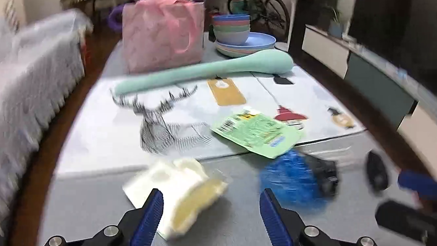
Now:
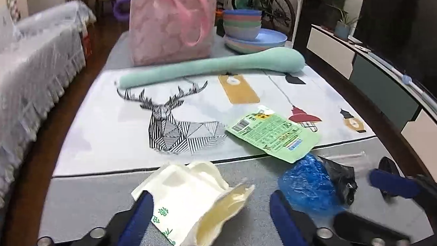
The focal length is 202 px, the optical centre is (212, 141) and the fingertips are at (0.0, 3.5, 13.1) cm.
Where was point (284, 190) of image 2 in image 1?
[265, 185]
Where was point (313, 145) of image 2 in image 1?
[296, 141]
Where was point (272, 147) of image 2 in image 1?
[255, 145]
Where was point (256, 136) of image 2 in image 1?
[240, 135]
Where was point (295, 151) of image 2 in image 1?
[277, 148]
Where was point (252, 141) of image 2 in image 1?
[235, 139]
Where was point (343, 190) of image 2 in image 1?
[323, 183]
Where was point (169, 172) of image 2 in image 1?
[157, 171]
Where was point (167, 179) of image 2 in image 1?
[155, 177]
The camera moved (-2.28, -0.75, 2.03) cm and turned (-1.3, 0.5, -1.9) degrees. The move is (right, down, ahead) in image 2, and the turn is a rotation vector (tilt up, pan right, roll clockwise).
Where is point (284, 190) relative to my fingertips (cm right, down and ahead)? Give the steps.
Same point in image 1: (265, 185)
Lens distortion: too large to triangulate
Estimated depth ≈ 20.2 cm
Right of the camera ≈ 7.7 cm
Down from the camera ≈ 5.2 cm
Offset = (right, down, depth) − fingertips = (7.7, 5.2, 20.2) − (0.0, 3.5, 13.1) = (7.7, 1.7, 7.1) cm
Would closing now pinch that exact spot? no
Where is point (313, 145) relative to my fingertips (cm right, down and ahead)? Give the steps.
Same point in image 1: (296, 141)
Lens distortion: too large to triangulate
Estimated depth ≈ 26.7 cm
Right of the camera ≈ 14.7 cm
Down from the camera ≈ 0.6 cm
Offset = (right, down, depth) − fingertips = (14.7, 0.6, 26.7) − (0.0, 3.5, 13.1) = (14.7, -2.9, 13.6) cm
Would closing now pinch that exact spot? no
